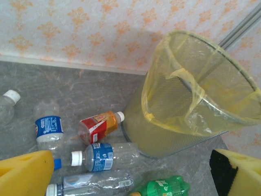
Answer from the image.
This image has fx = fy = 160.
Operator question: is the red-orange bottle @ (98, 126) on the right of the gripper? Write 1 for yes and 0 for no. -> 0
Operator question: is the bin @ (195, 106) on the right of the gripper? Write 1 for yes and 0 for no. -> 1
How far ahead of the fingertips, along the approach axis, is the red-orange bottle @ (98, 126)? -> 25.3cm.
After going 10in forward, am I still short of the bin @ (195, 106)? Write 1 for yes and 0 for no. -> 0
